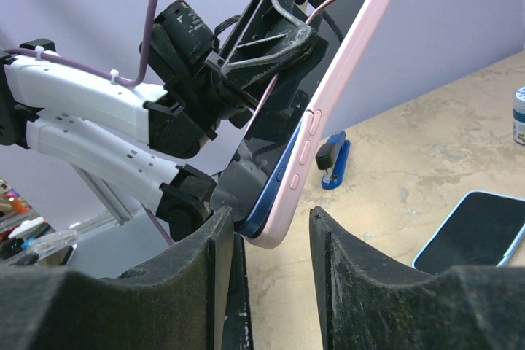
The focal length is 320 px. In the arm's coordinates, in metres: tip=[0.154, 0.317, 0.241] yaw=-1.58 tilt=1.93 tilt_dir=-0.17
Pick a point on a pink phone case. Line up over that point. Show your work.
Pink phone case: pixel (362, 29)
Going straight down, the gripper lands at: (271, 212)
Offset right in the image: about 0.069 m
Offset up in the image: about 0.038 m
Image right, in the arm's axes = (cos(yaw), sin(yaw)) = (cos(-1.58), sin(-1.58)) = (-0.009, -1.000)
Image up, in the arm's axes = (-sin(yaw), cos(yaw)) = (1.000, -0.009)
Move = offset right * image right + offset up * image up = 0.069 * (-0.009, -1.000) + 0.038 * (1.000, -0.009) = (0.037, -0.069) m
New position = tip + move = (0.154, 0.317) + (0.037, -0.069) = (0.191, 0.248) m
Distance to move = sqrt(0.037^2 + (-0.069)^2) = 0.078 m
Lined up before moving (within 0.02 m)? 0.078 >= 0.02, so no
